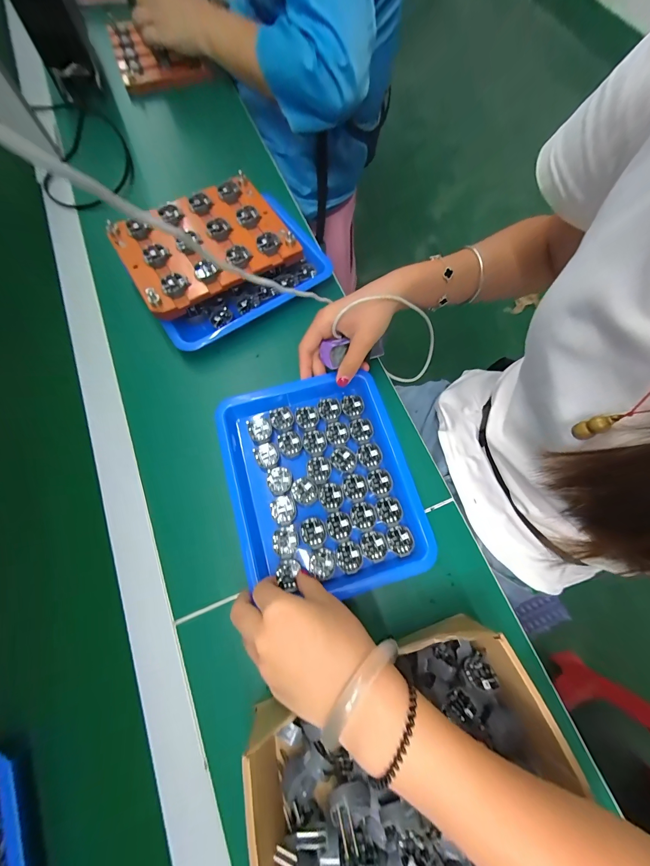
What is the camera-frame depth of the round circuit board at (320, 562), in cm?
30.3
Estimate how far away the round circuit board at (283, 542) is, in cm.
30.6
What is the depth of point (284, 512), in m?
0.314
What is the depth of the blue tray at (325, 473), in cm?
32.3
